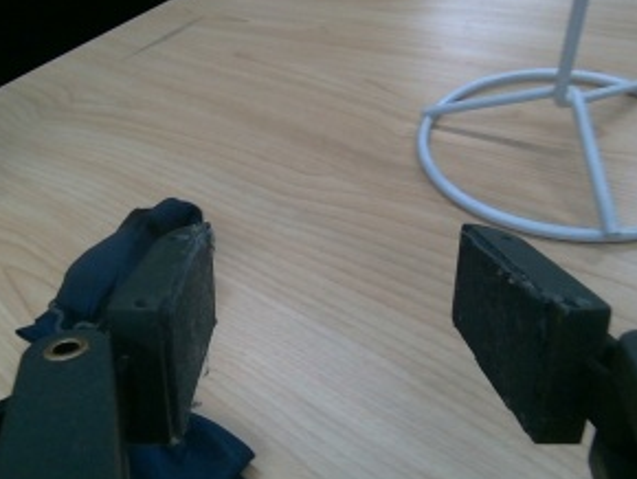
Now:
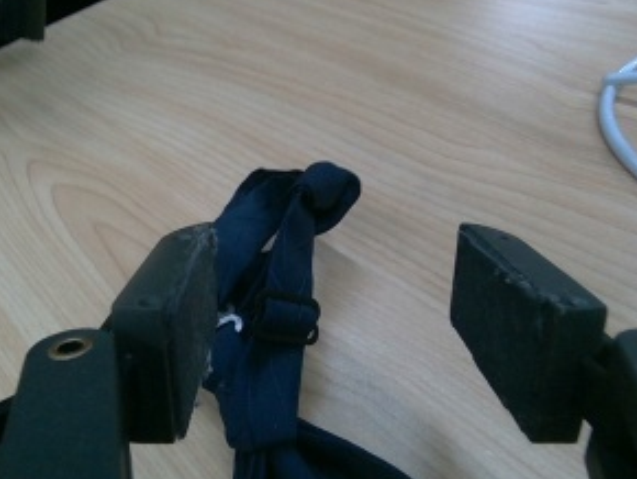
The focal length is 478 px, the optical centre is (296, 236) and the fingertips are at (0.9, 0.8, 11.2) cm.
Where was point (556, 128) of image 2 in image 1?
[385, 154]
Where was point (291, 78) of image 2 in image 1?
[179, 130]
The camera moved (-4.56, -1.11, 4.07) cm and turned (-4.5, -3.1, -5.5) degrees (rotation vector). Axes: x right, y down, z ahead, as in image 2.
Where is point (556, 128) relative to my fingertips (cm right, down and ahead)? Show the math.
In image 1: (385, 154)
Lens distortion: small
Corrected for the turn = (385, 154) rotated by (4.5, 3.1, 5.5) degrees = (423, 124)
Parallax in x = 423 - 556 = -133 px
Pixels from centre = 423 - 296 = 127 px
Depth = (focal length · move right - pixels from centre · move ahead) / parallax = (478 · (-4.56) - 127 · 4.07) / (-133) = (-2179.68 - 516.89) / (-133) = -2696.57 / (-133) = 20.3 cm
Right of the camera = (x - centre x) · depth / focal length = (556 - 296) · 20.3 / 478 = 11.0 cm
Down from the camera = (y - centre y) · depth / focal length = (128 - 236) · 20.3 / 478 = -4.6 cm
Offset = (right, down, depth) - fingertips = (11.0, -4.6, 20.3) - (0.9, 0.8, 11.2) = (10.1, -5.4, 9.1) cm
Would the fingertips close on that exact spot? no
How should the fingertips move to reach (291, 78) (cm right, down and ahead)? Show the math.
In image 1: (179, 130)
Lens distortion: small
Corrected for the turn = (179, 130) rotated by (4.5, 3.1, 5.5) degrees = (216, 82)
Parallax in x = 216 - 291 = -75 px
Pixels from centre = 216 - 296 = -80 px
Depth = (focal length · move right - pixels from centre · move ahead) / parallax = (478 · (-4.56) - (-80) · 4.07) / (-75) = (-2179.68 - (-325.6)) / (-75) = -1854.08 / (-75) = 24.7 cm
Right of the camera = (x - centre x) · depth / focal length = (291 - 296) · 24.7 / 478 = -0.3 cm
Down from the camera = (y - centre y) · depth / focal length = (78 - 236) · 24.7 / 478 = -8.2 cm
Offset = (right, down, depth) - fingertips = (-0.3, -8.2, 24.7) - (0.9, 0.8, 11.2) = (-1.2, -9.0, 13.5) cm
Would the fingertips close on that exact spot? no
